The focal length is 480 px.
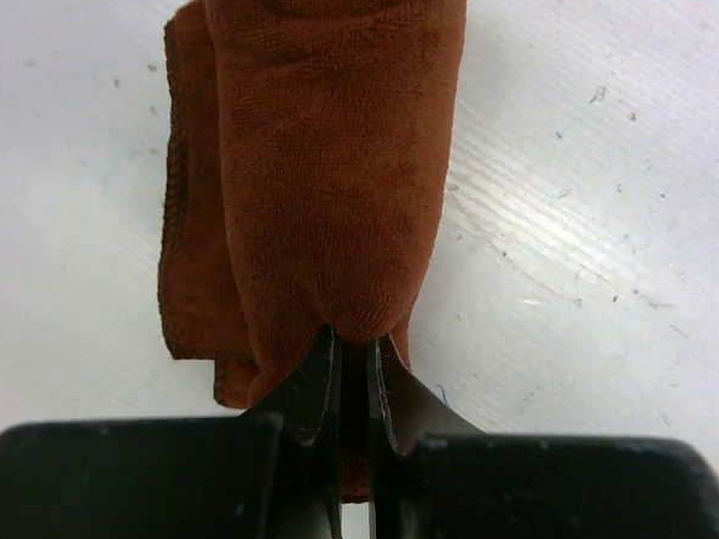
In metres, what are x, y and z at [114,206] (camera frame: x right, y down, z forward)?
(-0.101, -0.026, 0.194)

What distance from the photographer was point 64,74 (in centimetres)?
19.1

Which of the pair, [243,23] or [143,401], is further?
[143,401]

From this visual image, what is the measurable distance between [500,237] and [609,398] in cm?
7.8

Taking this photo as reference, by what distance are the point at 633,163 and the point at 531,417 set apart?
10.6cm

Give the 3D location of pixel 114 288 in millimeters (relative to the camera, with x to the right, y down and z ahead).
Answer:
(-102, 8, 197)

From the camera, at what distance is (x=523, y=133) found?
180mm

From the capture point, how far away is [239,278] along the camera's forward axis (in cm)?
14.6

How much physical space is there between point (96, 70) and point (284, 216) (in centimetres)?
11.9

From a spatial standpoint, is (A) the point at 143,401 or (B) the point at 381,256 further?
(A) the point at 143,401

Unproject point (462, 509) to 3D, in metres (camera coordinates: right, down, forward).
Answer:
(0.007, 0.015, 0.030)

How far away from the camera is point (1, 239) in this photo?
0.654 ft

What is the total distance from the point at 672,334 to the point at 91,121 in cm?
24.6

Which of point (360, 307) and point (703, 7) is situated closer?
point (360, 307)

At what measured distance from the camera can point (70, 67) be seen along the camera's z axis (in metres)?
0.191

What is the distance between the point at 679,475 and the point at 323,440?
4.4 centimetres

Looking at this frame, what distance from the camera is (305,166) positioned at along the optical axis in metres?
0.134

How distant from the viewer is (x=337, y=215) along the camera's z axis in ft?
0.431

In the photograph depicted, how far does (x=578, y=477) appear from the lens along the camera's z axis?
0.031 metres

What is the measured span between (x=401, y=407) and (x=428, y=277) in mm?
107

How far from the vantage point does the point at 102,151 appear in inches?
7.59
